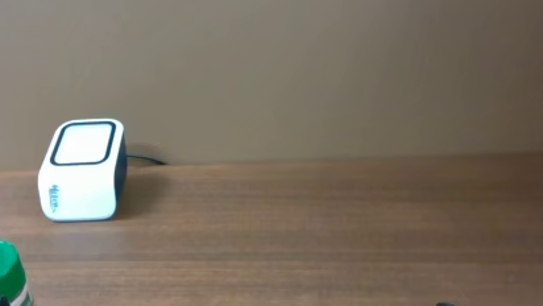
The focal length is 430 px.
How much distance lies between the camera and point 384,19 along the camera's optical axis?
0.583 metres

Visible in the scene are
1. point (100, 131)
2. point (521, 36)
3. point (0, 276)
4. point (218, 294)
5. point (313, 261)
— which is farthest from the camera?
point (521, 36)

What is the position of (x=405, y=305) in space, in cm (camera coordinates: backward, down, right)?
(-37.2, 12.9, 11.2)

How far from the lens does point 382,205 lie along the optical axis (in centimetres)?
53.1

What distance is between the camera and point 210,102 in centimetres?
60.6

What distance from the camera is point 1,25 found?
534 millimetres

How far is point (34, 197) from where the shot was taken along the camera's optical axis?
53.7cm

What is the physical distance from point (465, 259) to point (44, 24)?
0.571 metres

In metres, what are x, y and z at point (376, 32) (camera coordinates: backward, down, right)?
(-0.589, -0.159, 0.136)

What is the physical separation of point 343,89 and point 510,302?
0.336 meters

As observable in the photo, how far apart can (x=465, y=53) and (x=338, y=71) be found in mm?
172

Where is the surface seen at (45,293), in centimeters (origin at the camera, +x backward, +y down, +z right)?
(-36.8, 13.0, -20.8)

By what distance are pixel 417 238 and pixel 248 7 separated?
34.6 cm

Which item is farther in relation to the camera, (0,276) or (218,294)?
(218,294)

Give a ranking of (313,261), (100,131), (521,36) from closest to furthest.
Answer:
(313,261), (100,131), (521,36)

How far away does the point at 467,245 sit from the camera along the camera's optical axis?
456mm

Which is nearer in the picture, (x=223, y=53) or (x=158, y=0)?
(x=158, y=0)

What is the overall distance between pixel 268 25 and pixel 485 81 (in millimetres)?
313

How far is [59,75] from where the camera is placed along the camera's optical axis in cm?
56.8

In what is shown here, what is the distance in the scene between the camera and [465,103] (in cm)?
64.2

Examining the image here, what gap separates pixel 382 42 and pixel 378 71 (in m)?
0.039

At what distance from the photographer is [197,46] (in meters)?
0.573
